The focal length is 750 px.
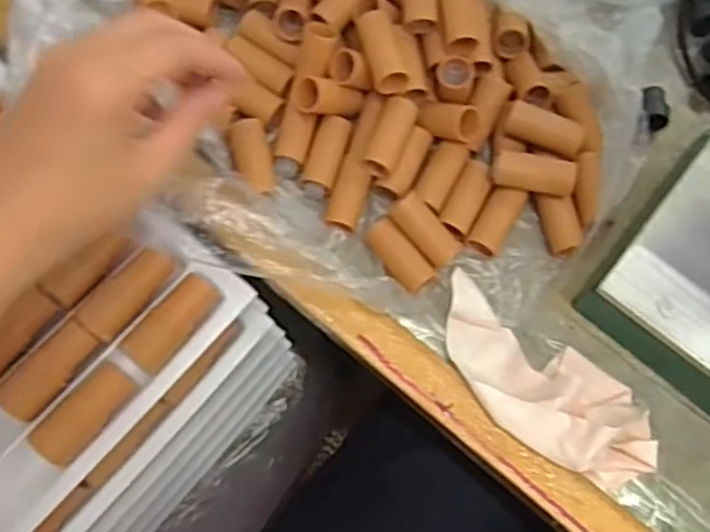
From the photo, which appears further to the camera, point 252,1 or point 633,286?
point 252,1

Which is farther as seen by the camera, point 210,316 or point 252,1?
point 252,1

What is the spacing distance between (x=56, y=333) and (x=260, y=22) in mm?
221

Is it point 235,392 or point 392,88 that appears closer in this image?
point 392,88

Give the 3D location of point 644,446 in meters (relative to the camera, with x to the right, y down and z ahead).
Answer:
(0.162, 0.101, 0.413)

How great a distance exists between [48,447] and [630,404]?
318mm

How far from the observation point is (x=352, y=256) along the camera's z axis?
1.481 feet

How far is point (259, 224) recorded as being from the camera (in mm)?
403

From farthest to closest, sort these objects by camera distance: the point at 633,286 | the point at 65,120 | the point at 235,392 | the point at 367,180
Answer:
1. the point at 235,392
2. the point at 367,180
3. the point at 633,286
4. the point at 65,120

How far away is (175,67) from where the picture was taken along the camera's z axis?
1.102ft

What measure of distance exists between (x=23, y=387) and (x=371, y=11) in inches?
11.38

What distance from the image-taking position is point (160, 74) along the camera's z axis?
1.086 feet

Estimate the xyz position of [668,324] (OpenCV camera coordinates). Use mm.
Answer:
(167, 31, 392)

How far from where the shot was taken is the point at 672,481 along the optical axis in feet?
1.372

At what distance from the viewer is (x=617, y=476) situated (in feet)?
1.372

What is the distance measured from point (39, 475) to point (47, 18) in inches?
9.76

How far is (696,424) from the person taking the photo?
42.5 centimetres

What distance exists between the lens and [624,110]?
1.395 feet

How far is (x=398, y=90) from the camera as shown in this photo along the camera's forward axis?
440mm

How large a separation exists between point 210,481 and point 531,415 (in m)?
0.335

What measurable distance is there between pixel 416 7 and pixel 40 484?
33.9 centimetres

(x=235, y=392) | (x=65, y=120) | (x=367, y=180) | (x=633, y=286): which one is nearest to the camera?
(x=65, y=120)

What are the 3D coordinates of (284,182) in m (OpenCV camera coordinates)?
(-0.043, -0.051, 0.464)
